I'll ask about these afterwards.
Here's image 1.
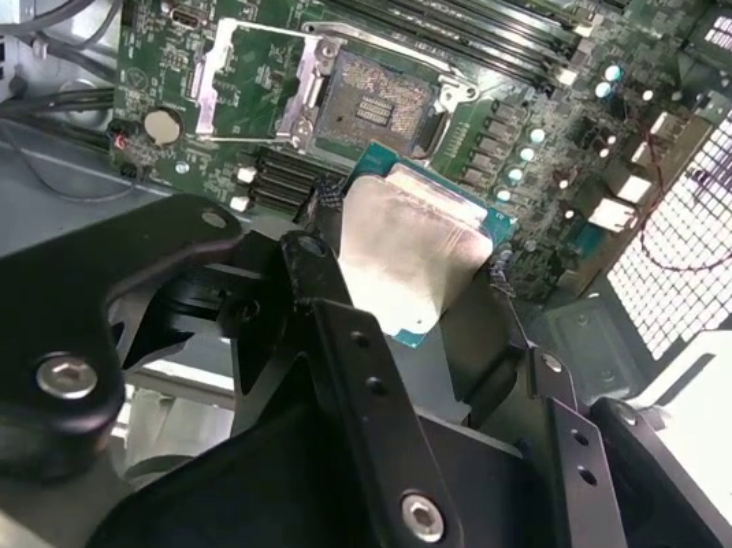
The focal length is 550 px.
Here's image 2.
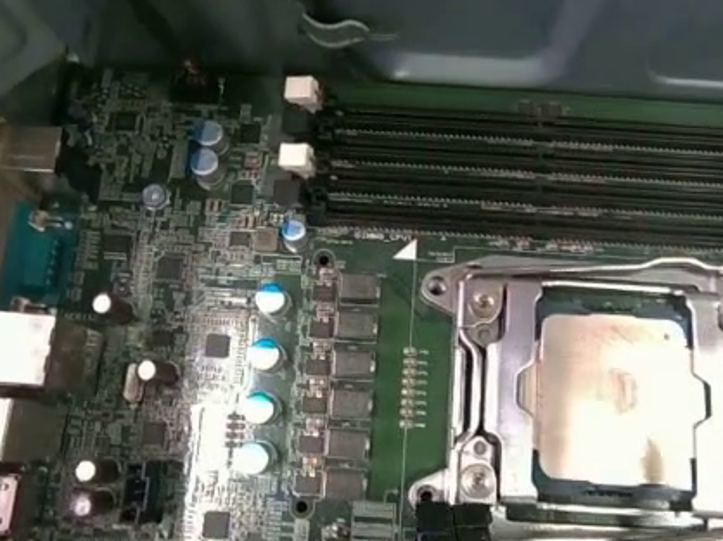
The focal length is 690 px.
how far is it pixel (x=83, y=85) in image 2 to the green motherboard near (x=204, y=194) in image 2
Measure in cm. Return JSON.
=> {"answer_cm": 5.2}
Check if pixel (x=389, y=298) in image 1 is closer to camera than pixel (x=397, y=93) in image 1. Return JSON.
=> {"answer": true}
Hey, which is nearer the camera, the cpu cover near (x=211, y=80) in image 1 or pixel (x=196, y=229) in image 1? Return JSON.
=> {"answer": "pixel (x=196, y=229) in image 1"}
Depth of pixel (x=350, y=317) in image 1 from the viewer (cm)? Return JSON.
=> {"answer_cm": 9.2}
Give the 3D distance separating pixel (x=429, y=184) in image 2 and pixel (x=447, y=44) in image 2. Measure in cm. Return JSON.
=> {"answer_cm": 4.0}
